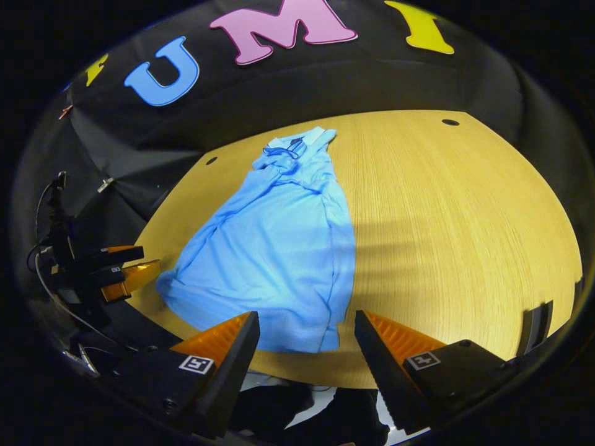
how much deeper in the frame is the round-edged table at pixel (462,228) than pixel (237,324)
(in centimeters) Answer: 6.4cm
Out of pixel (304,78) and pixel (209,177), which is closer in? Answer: pixel (304,78)
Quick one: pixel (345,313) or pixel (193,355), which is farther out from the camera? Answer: pixel (345,313)
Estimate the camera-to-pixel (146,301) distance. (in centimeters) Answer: 29.7cm
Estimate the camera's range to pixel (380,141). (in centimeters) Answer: 37.8cm
